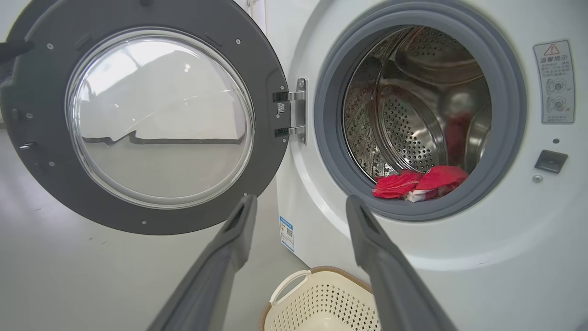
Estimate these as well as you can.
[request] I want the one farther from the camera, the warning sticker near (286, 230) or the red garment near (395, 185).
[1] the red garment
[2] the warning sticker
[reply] 2
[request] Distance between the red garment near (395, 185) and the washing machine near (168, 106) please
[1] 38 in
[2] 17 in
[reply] 2
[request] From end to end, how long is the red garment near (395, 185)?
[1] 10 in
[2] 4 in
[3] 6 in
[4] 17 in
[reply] 2
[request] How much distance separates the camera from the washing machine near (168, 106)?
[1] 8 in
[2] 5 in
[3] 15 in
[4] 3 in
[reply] 3
